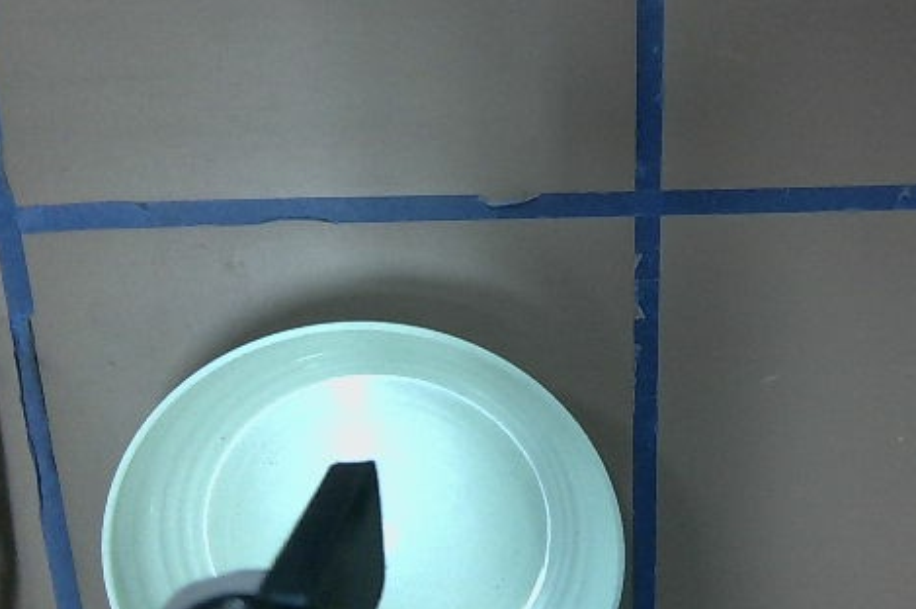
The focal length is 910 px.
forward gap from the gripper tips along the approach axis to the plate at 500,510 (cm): 19.1
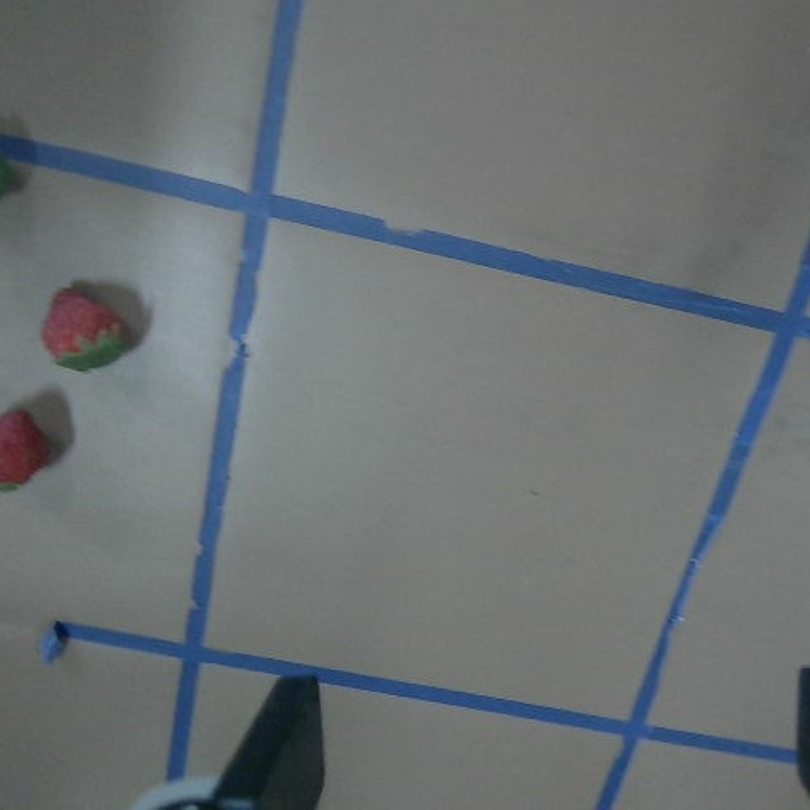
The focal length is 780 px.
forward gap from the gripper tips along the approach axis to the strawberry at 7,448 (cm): 18.3
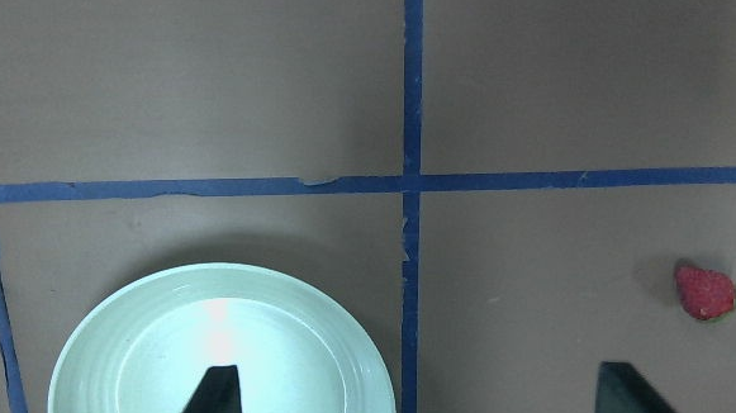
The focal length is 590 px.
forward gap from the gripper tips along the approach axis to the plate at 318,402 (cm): 18.5
